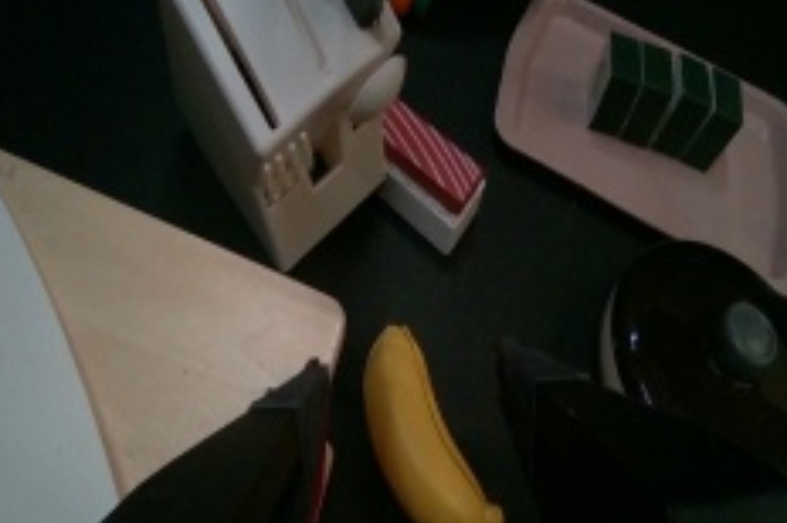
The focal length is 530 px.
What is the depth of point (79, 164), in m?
0.31
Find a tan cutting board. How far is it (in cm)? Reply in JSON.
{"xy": [103, 368], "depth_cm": 14.4}
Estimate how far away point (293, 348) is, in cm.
15.5
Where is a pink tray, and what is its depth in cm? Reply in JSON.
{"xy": [741, 198], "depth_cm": 37.8}
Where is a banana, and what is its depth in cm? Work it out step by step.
Pixel: (429, 443)
Edge pixels: (378, 464), (447, 428)
Size in the image = √((447 - 378)² + (464 - 428)²) = 78 px
Real size ≈ 3.4 cm
Depth = focal length · real size / size in the image = 530 · 3.4 / 78 = 23.1 cm
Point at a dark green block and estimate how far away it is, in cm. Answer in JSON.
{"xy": [673, 96], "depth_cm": 35.1}
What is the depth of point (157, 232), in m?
0.16
